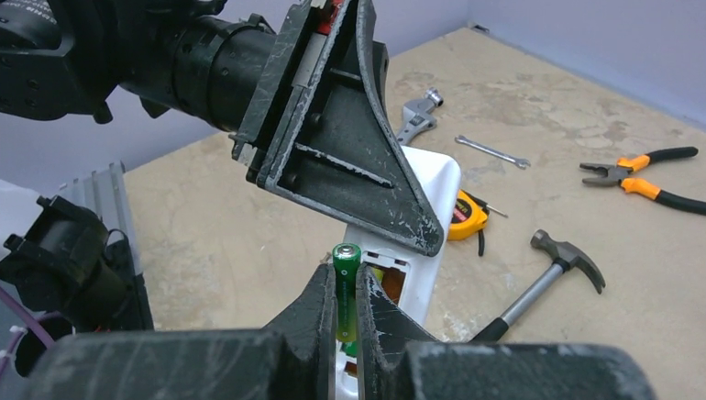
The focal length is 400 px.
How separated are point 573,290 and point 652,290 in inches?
2.77

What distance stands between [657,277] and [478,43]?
52.9 cm

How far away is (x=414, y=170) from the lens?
190 millimetres

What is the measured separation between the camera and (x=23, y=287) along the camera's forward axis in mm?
353

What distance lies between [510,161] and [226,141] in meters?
0.441

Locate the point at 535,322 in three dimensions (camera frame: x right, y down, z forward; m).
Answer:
(0.173, 0.115, 0.372)

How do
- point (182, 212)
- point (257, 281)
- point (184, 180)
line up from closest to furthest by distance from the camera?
1. point (257, 281)
2. point (182, 212)
3. point (184, 180)

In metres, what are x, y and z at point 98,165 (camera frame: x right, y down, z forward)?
(-0.420, -0.057, 0.652)

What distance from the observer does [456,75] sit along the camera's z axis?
0.688m

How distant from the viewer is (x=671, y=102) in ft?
1.820

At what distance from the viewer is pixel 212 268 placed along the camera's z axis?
1.564ft

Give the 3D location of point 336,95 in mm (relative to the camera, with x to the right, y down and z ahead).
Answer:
(-8, -49, 189)

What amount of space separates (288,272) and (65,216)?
225mm

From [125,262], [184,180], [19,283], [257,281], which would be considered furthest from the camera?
[184,180]

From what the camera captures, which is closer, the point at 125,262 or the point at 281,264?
the point at 281,264

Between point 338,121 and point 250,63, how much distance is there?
0.053 m

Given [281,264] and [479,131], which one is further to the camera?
[479,131]

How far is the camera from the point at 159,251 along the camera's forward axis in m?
0.509

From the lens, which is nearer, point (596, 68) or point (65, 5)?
point (65, 5)

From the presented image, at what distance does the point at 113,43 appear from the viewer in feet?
0.700

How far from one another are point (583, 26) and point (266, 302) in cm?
63.1

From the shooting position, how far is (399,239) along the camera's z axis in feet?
0.587

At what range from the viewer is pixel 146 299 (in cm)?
46.0
